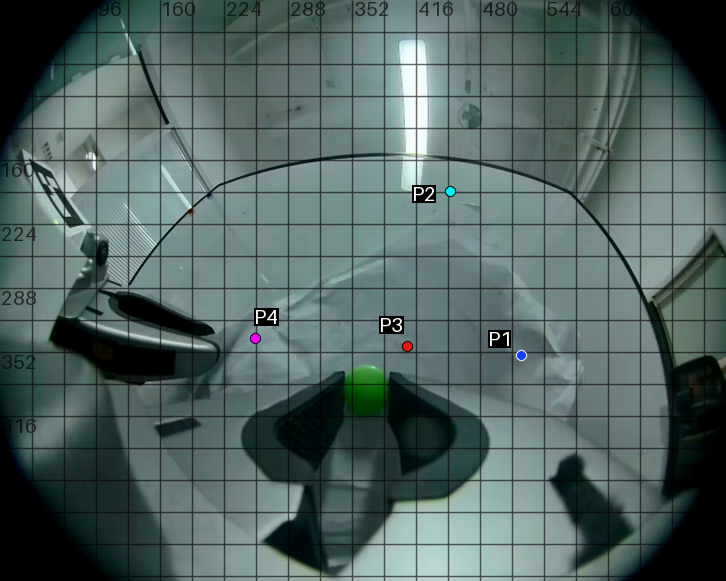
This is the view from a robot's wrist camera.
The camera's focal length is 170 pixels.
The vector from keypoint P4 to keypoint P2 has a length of 0.319 metres.
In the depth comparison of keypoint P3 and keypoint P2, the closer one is keypoint P3.
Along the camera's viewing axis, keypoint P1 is 0.095 metres out.
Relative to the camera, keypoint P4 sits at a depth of 0.128 metres.
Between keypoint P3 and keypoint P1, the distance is 0.087 metres.
